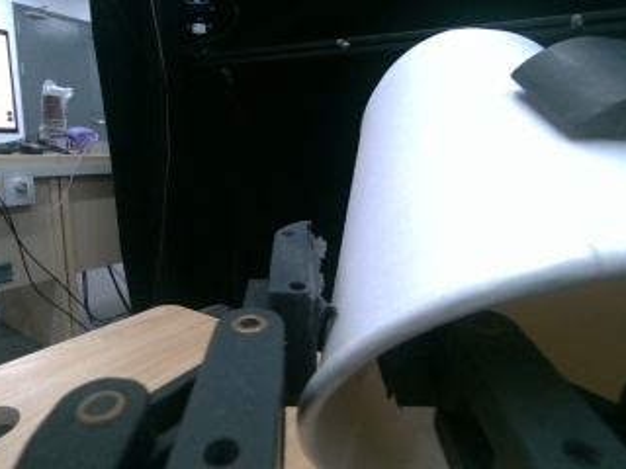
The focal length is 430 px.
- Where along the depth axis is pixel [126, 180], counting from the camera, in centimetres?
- 125.0 centimetres.
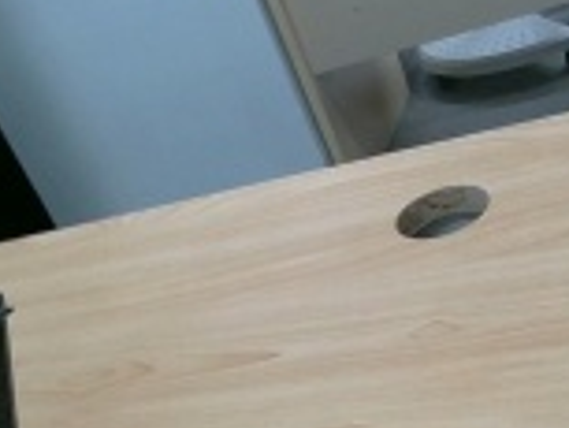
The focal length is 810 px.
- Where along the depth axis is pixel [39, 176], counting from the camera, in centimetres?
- 201.5 centimetres.
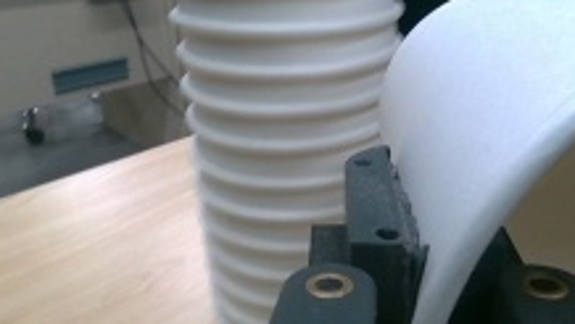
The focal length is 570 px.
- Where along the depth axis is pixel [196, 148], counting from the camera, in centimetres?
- 22.8 centimetres.
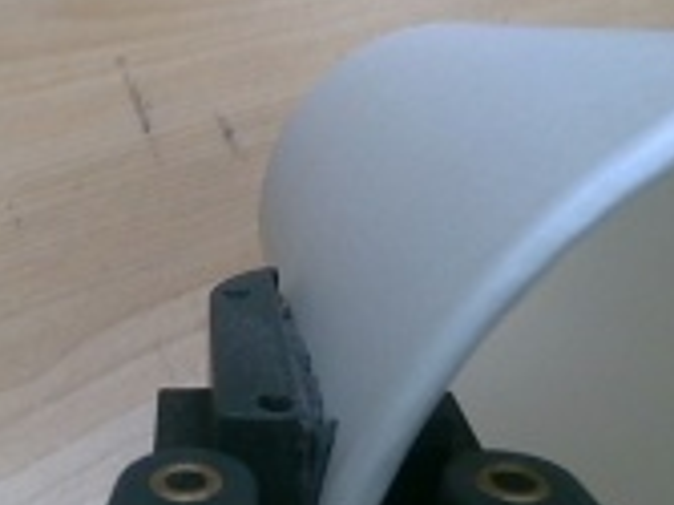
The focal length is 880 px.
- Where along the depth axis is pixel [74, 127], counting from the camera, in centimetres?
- 24.9 centimetres.
